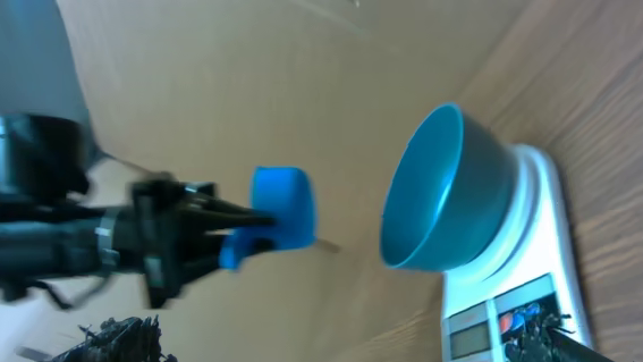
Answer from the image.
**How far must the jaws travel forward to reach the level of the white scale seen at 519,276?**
The white scale seen at 519,276: 16.3 cm.

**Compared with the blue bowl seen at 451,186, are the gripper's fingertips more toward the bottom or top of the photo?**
The gripper's fingertips are nearer the bottom of the photo than the blue bowl seen at 451,186.

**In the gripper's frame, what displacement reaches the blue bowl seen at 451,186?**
The fingertips will meet the blue bowl seen at 451,186 after a gripper-frame move of 8.6 cm right, 3.6 cm down and 19.4 cm forward.

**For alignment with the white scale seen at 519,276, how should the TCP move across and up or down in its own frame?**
It's 13.8 cm right and 9.8 cm down in the gripper's frame.

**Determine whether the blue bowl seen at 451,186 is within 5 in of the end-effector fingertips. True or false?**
false

